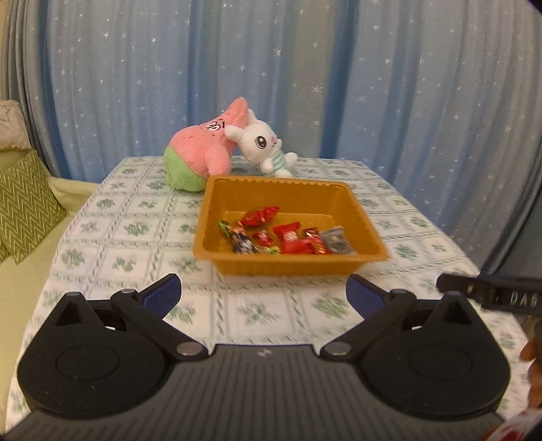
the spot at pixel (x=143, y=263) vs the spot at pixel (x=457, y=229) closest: the spot at pixel (x=143, y=263)
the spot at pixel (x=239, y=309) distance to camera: 0.310 meters
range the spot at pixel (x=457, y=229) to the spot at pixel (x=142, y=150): 1.505 meters
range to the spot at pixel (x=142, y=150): 0.888 meters
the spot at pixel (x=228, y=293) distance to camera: 0.329 meters
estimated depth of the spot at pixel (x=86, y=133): 0.891 meters
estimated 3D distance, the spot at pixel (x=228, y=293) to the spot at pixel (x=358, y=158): 0.722 meters
